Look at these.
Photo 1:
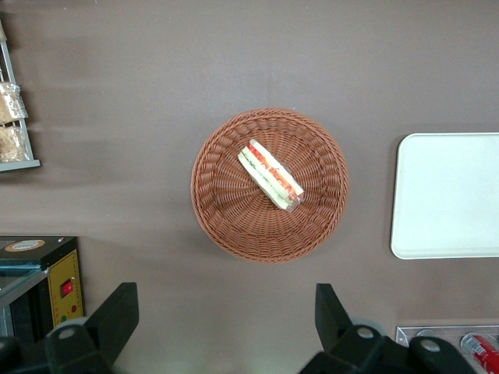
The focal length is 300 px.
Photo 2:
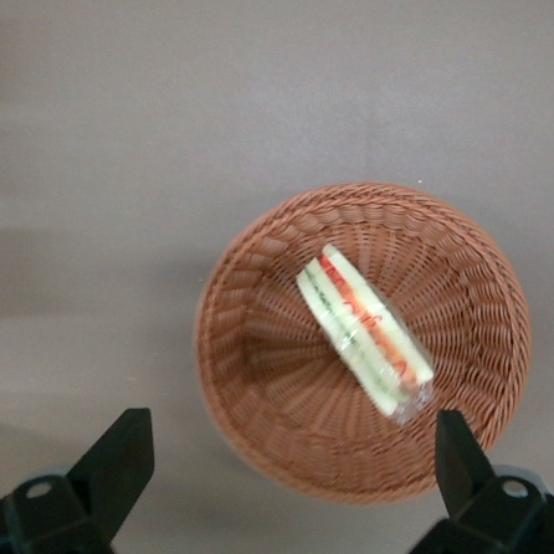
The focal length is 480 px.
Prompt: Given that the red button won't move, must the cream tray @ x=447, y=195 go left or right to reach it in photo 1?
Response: Left

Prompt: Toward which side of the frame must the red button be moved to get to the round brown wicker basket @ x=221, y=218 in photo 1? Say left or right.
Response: Right

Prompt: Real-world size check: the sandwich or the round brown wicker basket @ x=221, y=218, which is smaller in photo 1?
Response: The sandwich

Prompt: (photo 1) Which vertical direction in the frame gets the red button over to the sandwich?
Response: Up

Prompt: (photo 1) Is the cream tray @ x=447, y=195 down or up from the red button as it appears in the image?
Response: Up

